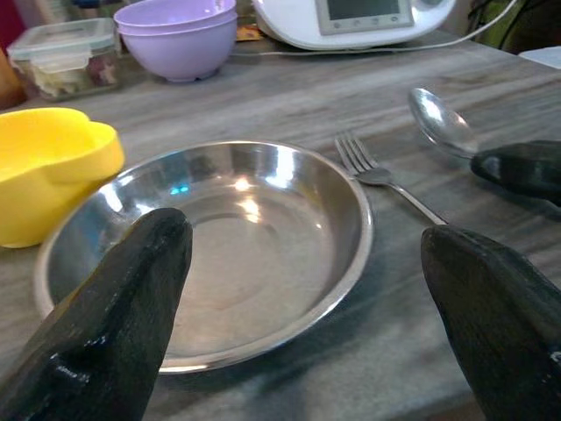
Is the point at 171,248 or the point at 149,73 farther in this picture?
the point at 149,73

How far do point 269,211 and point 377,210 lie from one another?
6.9 cm

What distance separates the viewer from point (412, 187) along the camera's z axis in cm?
24.4

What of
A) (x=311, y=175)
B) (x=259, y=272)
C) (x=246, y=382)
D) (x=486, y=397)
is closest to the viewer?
(x=486, y=397)

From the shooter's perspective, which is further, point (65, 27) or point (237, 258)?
point (65, 27)

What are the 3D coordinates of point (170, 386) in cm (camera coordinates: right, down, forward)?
(-4.8, 7.5, 15.0)

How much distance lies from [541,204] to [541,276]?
7.47 inches

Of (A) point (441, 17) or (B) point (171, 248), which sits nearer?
(B) point (171, 248)

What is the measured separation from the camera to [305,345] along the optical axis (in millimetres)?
161

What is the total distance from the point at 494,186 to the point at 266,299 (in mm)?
174

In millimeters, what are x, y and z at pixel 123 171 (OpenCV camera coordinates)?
(-98, -23, 218)

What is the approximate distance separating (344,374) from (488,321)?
93mm

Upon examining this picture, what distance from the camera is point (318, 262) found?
7.45 inches

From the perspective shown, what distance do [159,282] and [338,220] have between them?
0.13m

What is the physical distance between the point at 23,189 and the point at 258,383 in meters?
0.15

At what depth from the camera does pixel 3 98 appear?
409 mm

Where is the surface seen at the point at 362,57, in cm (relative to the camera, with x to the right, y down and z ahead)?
(10.4, -20.0, 46.8)

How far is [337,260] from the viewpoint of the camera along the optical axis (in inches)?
7.29

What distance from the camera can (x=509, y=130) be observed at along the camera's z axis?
29.6 cm

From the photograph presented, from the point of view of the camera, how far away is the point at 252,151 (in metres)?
0.24

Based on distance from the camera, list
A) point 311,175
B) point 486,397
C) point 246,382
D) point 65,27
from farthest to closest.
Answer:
point 65,27 → point 311,175 → point 246,382 → point 486,397

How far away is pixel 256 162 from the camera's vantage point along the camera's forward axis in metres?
0.24

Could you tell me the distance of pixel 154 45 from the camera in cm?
38.5
